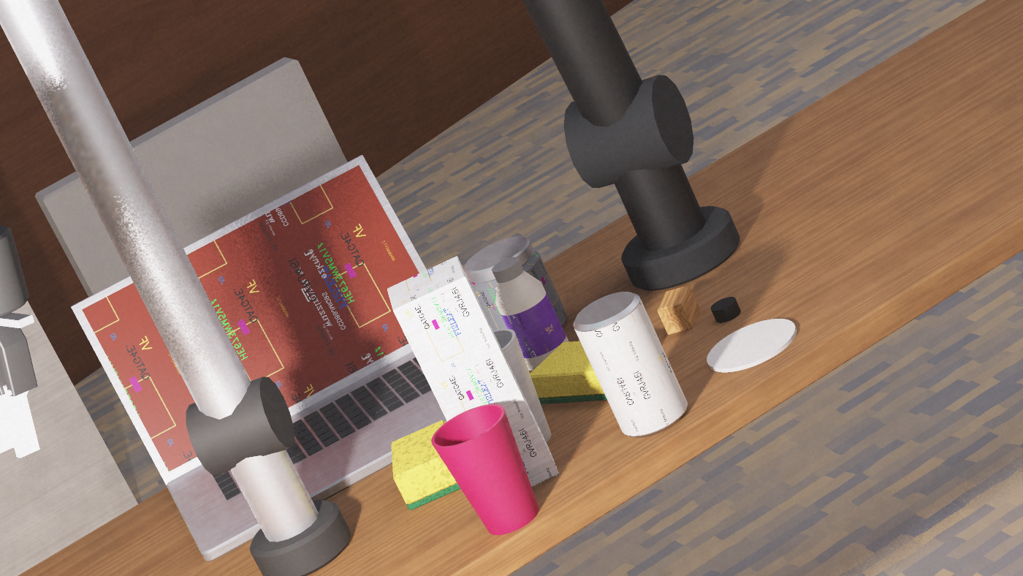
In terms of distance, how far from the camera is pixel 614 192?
493.8 centimetres

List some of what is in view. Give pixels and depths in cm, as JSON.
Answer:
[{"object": "box", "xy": [465, 356], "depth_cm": 224.9}, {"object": "laptop", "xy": [289, 331], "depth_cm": 271.4}]

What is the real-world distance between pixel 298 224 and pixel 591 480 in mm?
623

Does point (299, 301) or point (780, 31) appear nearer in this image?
point (299, 301)

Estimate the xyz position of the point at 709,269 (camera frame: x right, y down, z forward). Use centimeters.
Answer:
(20.5, -1.9, 258.7)

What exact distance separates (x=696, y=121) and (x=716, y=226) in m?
2.546

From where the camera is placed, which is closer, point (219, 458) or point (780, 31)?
point (219, 458)

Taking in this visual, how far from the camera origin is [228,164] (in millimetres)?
4036

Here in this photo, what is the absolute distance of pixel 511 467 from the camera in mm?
2209

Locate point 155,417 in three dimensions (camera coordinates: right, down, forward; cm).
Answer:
(-38.3, 13.9, 268.7)

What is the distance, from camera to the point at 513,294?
252.0 centimetres

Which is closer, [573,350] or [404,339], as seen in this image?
[573,350]

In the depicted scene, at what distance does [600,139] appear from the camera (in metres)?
2.559

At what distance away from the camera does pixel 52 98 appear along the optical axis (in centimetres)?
219.5

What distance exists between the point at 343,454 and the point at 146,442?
0.266 metres

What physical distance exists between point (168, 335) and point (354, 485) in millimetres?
302

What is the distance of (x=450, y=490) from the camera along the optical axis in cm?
236.0

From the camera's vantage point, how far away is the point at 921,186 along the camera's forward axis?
8.382 ft
